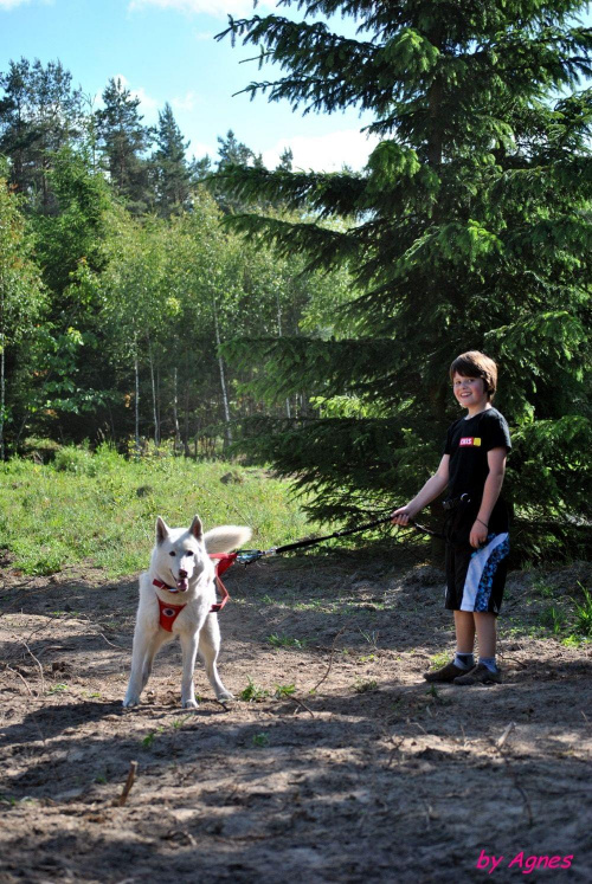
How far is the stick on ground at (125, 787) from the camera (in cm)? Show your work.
Opposite edges: (136, 762), (118, 806)
Real size: about 19.5 cm
Apparent size = sqrt((136 - 118)^2 + (806 - 762)^2) = 48 px
Focal length: about 770 px
Distance = focal length * real size / apparent size = 770 * 19.5 / 48 = 312.8 cm
